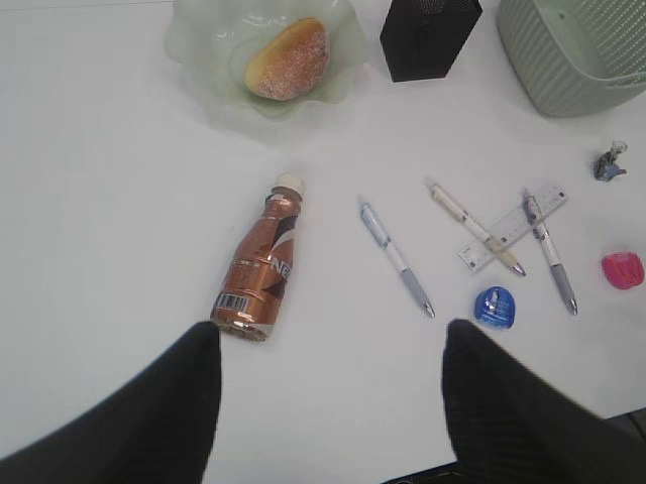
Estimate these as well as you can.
1. Which side edge of the image, right or left, would the blue sharpener at (495, 310) reach first if pushed sideways along the shortest route out?
Right.
2. After spinning the image a full circle, would the pen holder at (425, 32) lie right or left of centre?
Right.
3. In a swap of the bread at (288, 68) and the blue sharpener at (495, 310), is the bread at (288, 68)'s trip across the image toward the right or left?
Right.
4. Suppose the pen holder at (425, 32) gets nudged to the left in the picture; would it end up more centred?
Yes.
